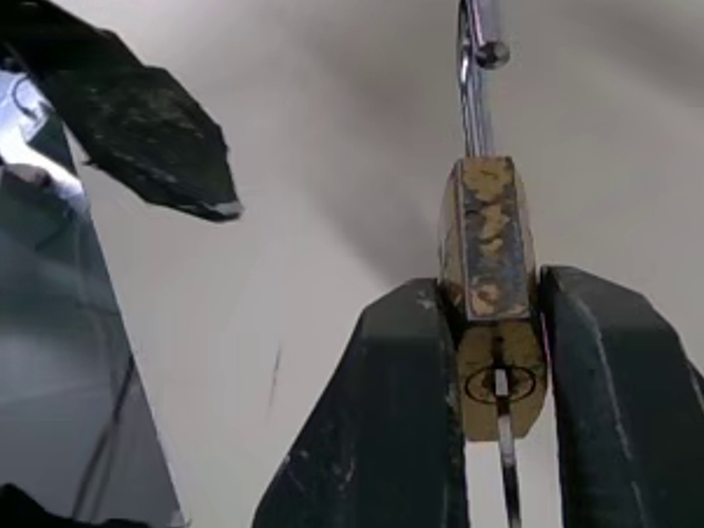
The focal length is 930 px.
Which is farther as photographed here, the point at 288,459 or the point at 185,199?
the point at 185,199

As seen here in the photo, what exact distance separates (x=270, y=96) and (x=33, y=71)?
11.2 centimetres

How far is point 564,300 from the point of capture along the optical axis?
0.290ft

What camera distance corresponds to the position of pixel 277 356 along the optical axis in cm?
24.5

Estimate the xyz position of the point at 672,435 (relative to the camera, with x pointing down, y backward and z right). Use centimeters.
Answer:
(1.3, -6.8, 2.4)

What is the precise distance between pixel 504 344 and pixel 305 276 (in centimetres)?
16.0

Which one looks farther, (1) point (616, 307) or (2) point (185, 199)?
(2) point (185, 199)

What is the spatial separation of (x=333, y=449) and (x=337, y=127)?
0.676 ft

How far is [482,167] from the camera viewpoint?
105mm

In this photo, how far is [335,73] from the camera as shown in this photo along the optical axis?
0.28 metres

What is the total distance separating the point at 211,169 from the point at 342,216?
0.255 feet

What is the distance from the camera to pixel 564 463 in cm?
8.0

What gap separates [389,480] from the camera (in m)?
0.07

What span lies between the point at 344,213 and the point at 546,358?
0.16 metres

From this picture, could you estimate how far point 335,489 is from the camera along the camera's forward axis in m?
0.07

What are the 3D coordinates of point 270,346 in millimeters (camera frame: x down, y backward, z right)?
(22, -249, -21)

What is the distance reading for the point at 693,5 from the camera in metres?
0.21

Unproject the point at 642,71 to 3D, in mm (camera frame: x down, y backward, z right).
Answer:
(-45, -210, 68)

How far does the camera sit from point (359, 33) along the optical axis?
0.939 ft

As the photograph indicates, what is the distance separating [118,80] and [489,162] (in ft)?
0.38
